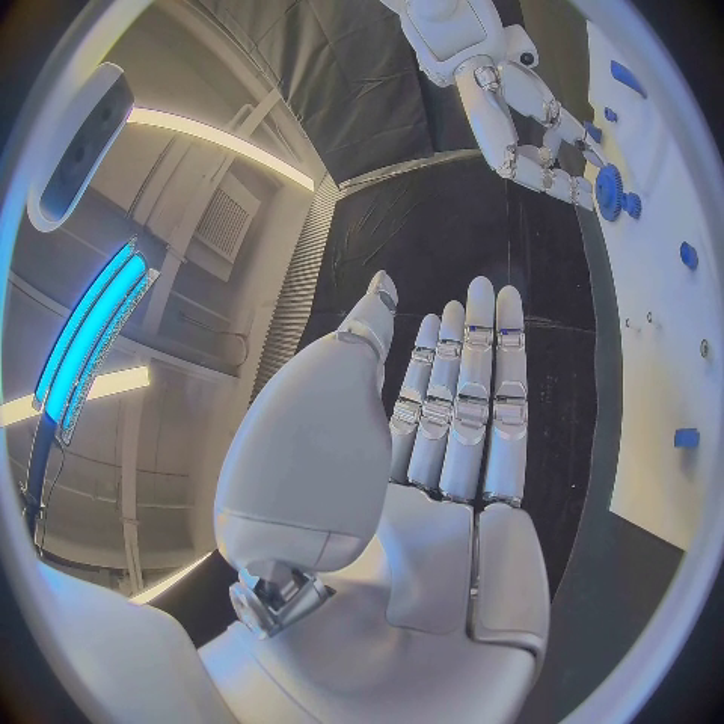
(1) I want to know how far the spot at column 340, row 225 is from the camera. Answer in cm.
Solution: around 120.4 cm
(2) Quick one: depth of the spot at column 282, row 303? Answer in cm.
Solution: around 137.3 cm
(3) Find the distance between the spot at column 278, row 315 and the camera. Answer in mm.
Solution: around 1373 mm
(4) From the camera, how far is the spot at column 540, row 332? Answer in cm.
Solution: around 49.8 cm
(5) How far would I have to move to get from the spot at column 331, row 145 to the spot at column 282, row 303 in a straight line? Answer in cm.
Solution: around 91.8 cm
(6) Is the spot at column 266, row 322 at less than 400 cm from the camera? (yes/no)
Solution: yes
